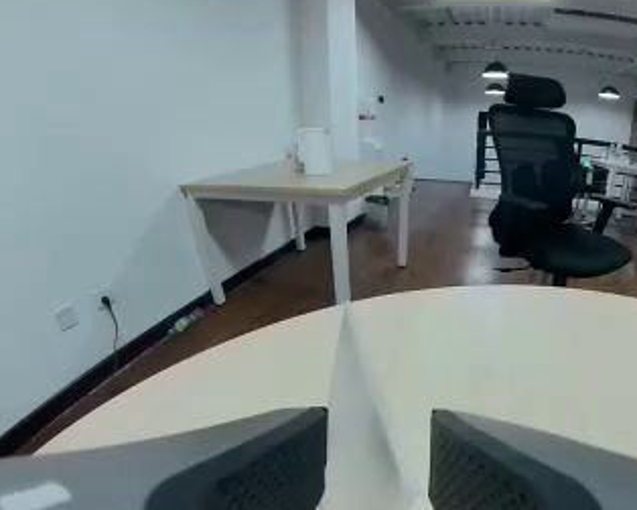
Between the spot at (477, 283) and the spot at (140, 423), which is nearer the lens? The spot at (140, 423)
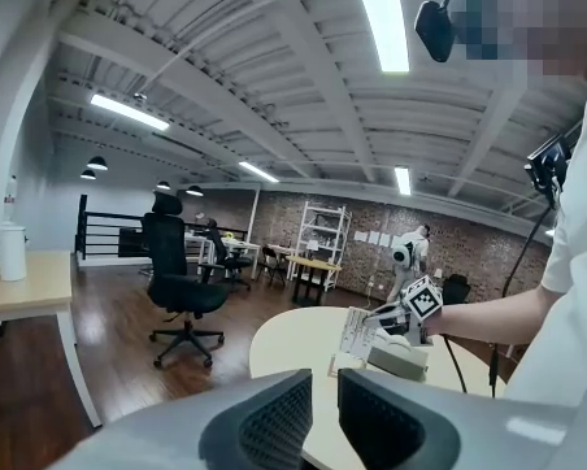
Between the spot at (381, 114) and the spot at (335, 235), which is nearer the lens? The spot at (381, 114)
